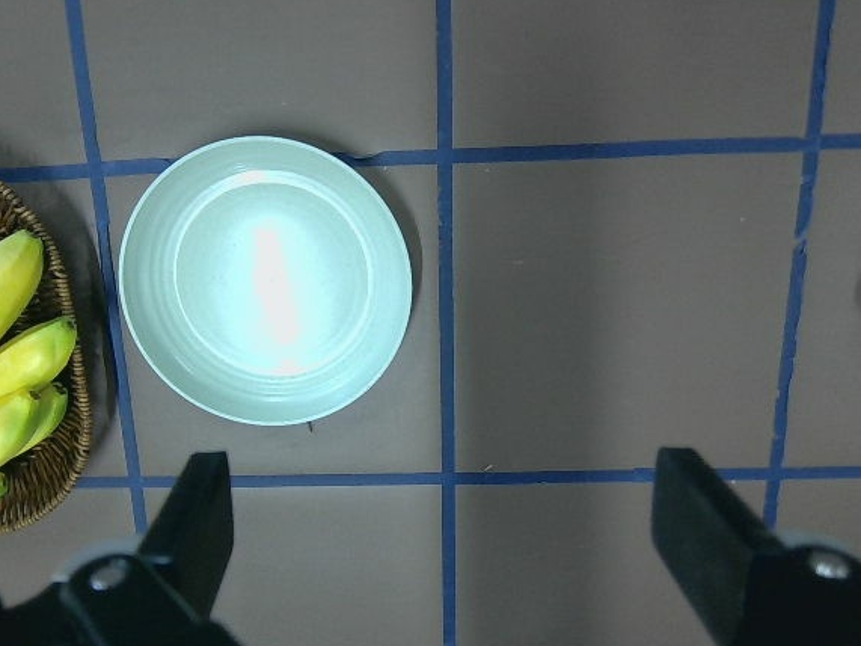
Q1. Quick one: lateral offset from the jaws to the pale mint plate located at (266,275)? Round it. Answer in a sentence.
A1. It comes to 10 cm to the left.

Q2. How far away along the pointing direction is the pale mint plate from the gripper fingertips? Round it. Tell me briefly.
A2. The pale mint plate: 33 cm.

